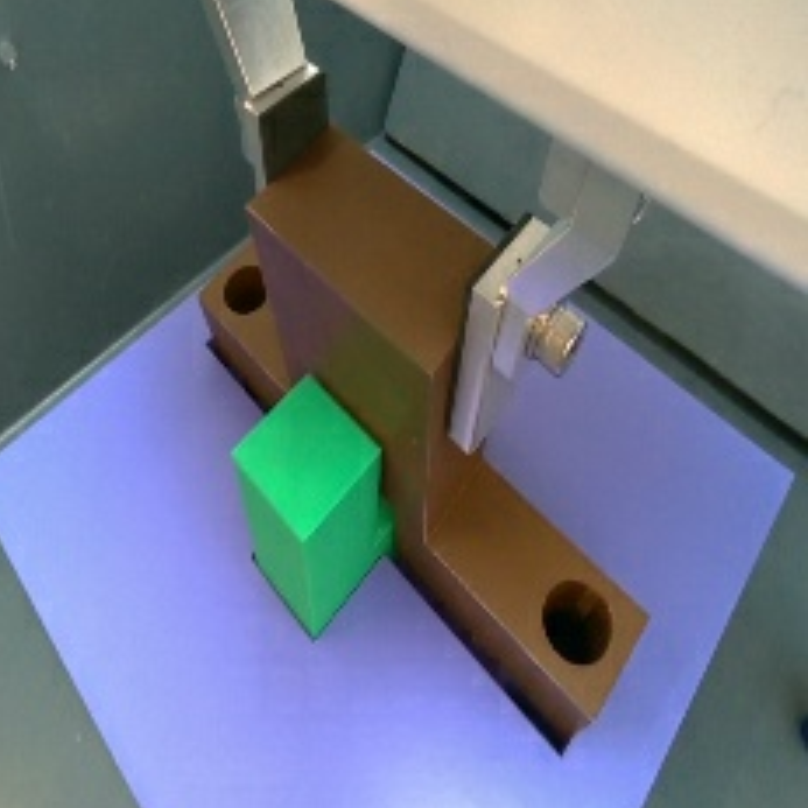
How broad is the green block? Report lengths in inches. 2.3in
